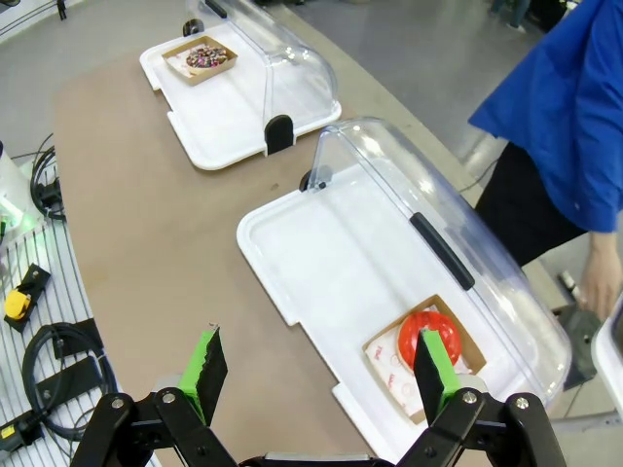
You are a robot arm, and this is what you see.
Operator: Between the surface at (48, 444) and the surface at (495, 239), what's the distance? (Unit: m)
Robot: 0.814 m
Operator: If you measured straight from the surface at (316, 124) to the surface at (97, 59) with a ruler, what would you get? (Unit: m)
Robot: 2.358 m
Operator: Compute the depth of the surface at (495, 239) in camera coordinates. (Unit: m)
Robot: 0.360 m
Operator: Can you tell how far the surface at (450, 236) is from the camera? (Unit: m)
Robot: 0.341 m
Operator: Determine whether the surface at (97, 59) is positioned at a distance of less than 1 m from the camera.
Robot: No
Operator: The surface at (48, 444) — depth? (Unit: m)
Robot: 0.452 m
